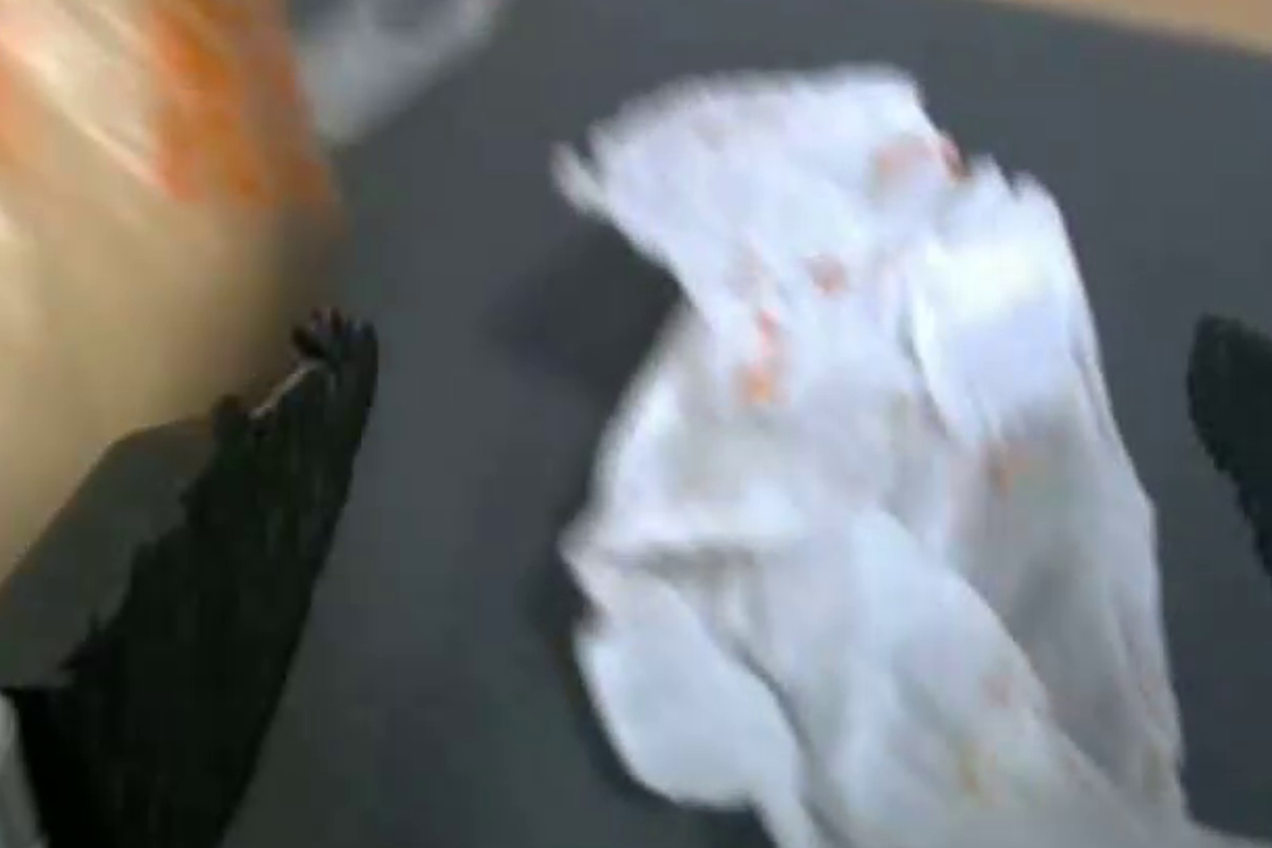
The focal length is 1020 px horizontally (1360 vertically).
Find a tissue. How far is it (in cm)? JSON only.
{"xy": [861, 548], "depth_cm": 11.4}
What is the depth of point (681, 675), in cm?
11.2
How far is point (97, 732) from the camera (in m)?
0.07
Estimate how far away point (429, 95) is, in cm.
17.2
